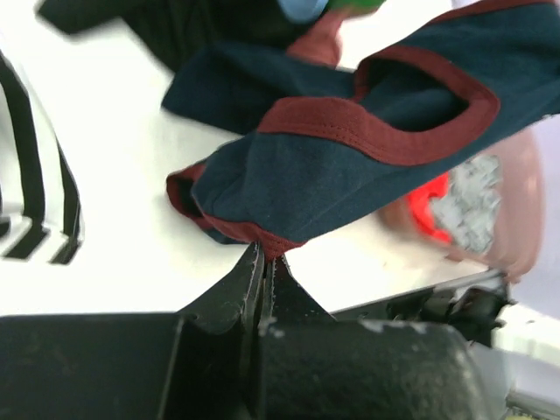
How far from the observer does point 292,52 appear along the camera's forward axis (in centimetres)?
49.6

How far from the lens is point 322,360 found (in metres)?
0.031

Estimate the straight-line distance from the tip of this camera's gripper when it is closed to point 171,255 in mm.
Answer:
310

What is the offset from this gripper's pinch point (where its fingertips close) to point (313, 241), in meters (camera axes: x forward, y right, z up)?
(0.392, 0.061, -0.025)

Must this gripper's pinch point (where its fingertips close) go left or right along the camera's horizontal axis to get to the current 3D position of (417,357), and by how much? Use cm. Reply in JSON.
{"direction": "right", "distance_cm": 1.8}

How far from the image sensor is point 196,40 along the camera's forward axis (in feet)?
1.454

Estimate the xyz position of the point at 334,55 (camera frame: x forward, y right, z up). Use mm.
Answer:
(514, 85, 238)

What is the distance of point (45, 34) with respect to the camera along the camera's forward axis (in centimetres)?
38.3

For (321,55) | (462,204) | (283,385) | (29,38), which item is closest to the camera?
(283,385)

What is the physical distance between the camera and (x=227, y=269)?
465 mm

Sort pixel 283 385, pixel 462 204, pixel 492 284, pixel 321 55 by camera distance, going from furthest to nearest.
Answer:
1. pixel 492 284
2. pixel 462 204
3. pixel 321 55
4. pixel 283 385

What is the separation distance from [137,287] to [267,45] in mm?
342

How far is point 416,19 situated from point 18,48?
730 millimetres

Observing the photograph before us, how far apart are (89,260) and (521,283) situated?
0.877 metres

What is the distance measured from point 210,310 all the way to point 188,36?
448mm

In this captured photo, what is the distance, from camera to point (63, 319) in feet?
0.110

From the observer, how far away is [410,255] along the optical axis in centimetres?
65.3

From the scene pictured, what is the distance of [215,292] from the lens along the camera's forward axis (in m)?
0.091

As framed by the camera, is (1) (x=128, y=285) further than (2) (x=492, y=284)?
No

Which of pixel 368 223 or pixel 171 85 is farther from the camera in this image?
pixel 368 223

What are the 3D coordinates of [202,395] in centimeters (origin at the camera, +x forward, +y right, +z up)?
(4.8, -1.1, -2.5)

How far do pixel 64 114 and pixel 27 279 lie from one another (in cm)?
18.4

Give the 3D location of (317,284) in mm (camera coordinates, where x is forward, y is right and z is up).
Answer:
(537, 61, -110)

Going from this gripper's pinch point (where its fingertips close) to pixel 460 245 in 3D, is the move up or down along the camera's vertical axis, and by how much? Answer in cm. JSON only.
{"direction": "down", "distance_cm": 4.1}

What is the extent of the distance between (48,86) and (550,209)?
0.919 metres

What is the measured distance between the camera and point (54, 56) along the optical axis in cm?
38.5

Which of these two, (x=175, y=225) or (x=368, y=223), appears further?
(x=368, y=223)
